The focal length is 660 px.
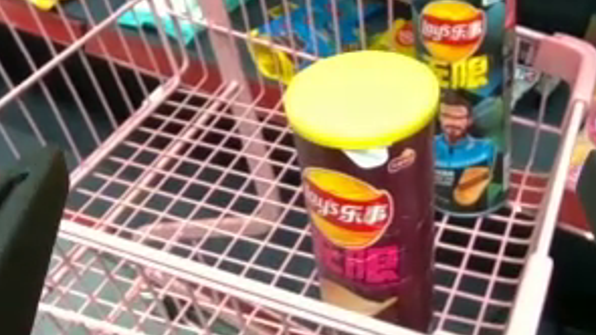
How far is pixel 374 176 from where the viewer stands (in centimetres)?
27.7

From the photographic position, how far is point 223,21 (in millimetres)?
678

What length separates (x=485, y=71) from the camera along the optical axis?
17.33 inches

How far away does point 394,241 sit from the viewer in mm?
303

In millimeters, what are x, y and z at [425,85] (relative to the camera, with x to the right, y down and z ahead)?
(55, -35, 287)

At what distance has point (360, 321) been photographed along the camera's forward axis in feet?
0.957

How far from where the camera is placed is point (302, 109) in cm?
28.2

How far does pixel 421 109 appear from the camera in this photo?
276 mm

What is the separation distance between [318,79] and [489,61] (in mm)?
185

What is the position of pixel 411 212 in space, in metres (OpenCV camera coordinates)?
(0.051, 0.020, 0.297)

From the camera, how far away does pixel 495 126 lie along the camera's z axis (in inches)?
18.45

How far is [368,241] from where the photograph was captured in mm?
301

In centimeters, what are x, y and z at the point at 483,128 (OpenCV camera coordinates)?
(12.9, -2.7, 46.4)
